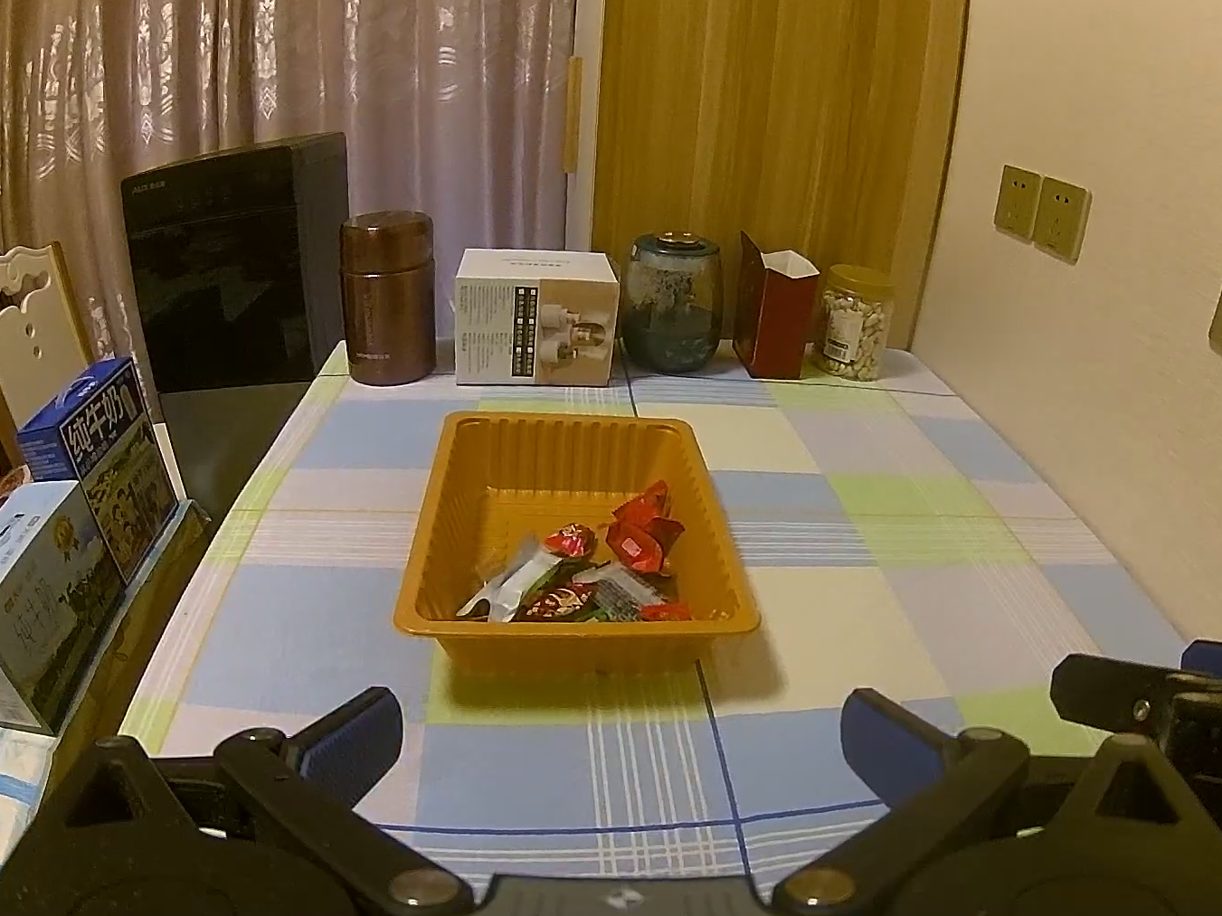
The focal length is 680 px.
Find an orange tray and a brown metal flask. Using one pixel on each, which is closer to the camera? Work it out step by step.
Orange tray: pixel (506, 477), depth ≈ 59.6 cm
Brown metal flask: pixel (386, 249), depth ≈ 68.1 cm
Compare the depths: 59.6 < 68.1
Closer: orange tray
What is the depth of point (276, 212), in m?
0.803
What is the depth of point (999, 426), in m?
0.775
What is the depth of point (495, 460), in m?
0.588
